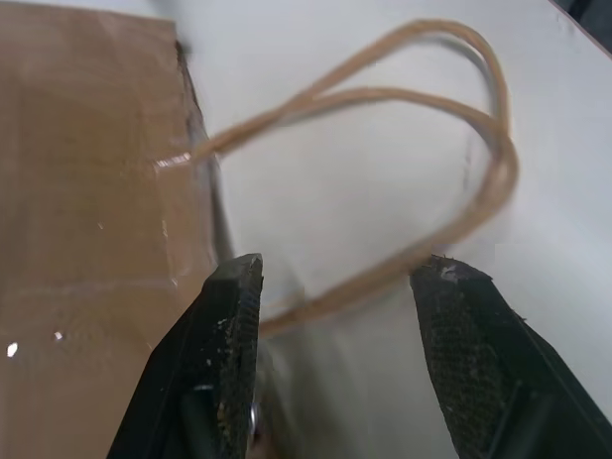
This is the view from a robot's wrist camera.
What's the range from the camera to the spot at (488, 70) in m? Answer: About 0.118m.
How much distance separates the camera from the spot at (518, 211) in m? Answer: About 0.104m.
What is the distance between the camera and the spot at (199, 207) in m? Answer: About 0.152m.
